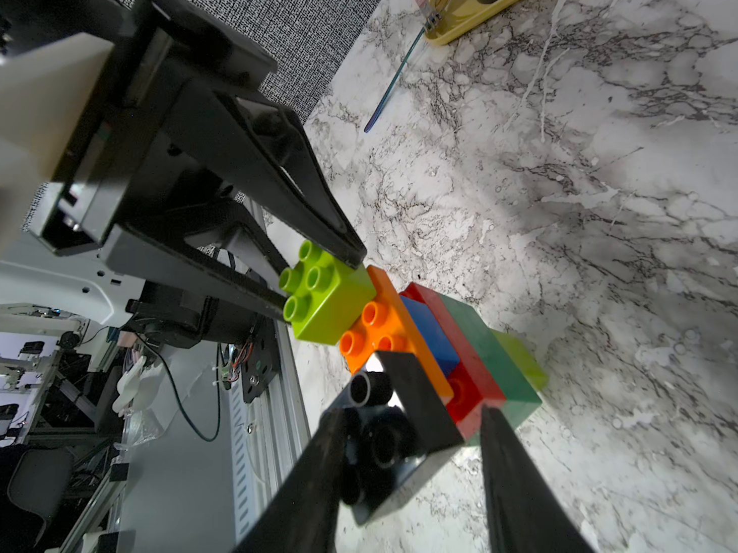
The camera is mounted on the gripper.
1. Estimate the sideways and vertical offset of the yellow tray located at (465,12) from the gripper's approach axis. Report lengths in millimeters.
right: 55, up: 131
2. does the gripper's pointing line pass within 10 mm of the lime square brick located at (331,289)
no
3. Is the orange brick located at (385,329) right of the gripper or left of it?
left
